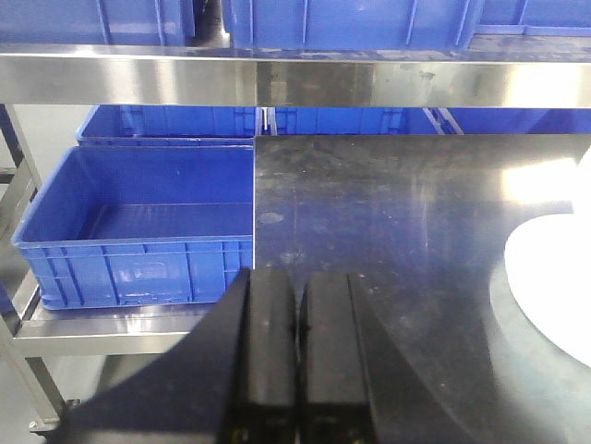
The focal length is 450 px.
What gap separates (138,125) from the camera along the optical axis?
4.317 feet

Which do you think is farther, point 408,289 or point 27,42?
point 27,42

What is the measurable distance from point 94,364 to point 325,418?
1320 millimetres

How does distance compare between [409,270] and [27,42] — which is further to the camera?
[27,42]

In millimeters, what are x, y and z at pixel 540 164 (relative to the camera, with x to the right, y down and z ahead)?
(301, -45, 541)

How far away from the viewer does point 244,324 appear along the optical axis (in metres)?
0.09

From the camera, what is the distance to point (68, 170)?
3.266 ft

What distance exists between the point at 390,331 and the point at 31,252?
66.2 cm

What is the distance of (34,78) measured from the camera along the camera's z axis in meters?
0.53

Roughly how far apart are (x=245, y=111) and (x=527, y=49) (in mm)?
803

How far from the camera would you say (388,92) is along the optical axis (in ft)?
1.82

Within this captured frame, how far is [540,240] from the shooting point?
1.370ft

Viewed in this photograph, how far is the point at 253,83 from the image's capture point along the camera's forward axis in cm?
53.9

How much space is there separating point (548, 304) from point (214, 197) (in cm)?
86.2

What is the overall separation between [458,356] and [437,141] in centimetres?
32.3

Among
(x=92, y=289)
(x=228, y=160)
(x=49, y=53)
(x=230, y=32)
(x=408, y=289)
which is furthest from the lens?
(x=228, y=160)

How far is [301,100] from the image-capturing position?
1.822 feet

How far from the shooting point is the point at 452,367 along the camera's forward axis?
13.07 inches

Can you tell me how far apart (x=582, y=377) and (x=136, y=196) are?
0.98 m

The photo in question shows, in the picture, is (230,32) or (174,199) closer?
(230,32)

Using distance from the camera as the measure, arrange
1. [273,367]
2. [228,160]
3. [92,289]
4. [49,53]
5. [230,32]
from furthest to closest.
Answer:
[228,160], [92,289], [230,32], [49,53], [273,367]

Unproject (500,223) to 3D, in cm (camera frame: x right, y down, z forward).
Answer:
(21.7, 2.1, 46.3)

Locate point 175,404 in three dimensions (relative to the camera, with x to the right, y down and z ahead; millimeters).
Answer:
(-15, 28, 64)
